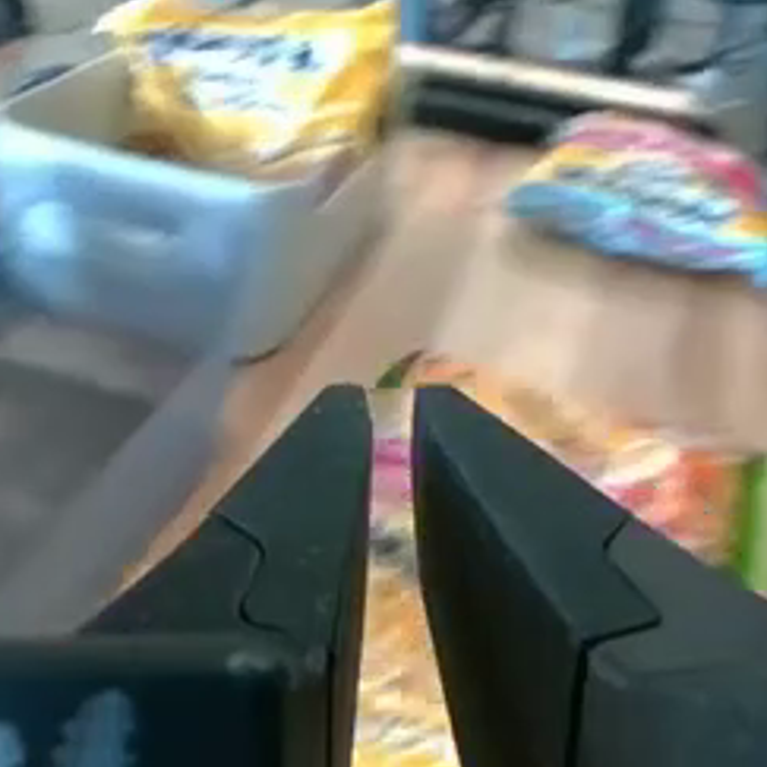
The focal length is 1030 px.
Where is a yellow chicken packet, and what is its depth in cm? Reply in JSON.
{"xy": [260, 86], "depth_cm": 48.9}
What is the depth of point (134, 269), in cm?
38.7
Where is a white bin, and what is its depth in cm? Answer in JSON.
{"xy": [93, 200], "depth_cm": 37.7}
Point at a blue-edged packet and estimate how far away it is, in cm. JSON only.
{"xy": [632, 187], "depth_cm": 52.6}
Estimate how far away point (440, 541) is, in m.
0.089
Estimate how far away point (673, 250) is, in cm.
51.3
